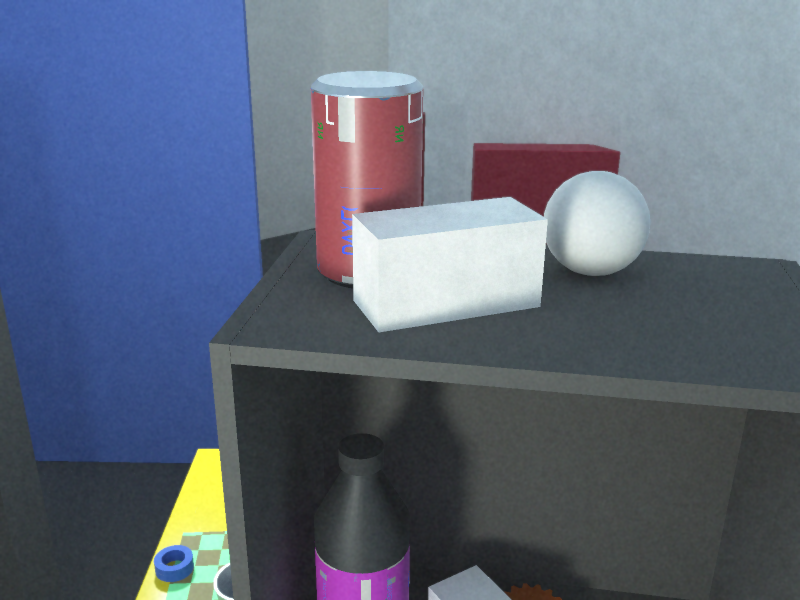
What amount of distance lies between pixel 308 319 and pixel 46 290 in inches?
91.43

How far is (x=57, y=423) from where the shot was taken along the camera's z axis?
2752 millimetres

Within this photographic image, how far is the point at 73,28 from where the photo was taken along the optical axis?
2239 millimetres

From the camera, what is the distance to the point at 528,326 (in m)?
0.468

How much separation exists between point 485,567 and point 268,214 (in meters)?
4.219

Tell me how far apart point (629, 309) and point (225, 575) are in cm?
75.0

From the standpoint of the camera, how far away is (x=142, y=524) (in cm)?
252.6

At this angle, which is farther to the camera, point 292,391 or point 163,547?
point 163,547

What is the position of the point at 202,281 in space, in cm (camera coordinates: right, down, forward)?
(-59.9, -5.6, 253.5)

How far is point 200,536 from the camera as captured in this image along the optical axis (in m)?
1.220

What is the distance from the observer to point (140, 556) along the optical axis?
7.868ft

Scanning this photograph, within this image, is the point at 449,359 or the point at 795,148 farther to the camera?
the point at 795,148

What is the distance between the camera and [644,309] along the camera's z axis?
0.490 meters

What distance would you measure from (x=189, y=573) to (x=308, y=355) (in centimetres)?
82.4

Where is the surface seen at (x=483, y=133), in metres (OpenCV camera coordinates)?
(0.440, -0.877, 4.405)

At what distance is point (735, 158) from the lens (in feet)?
10.711
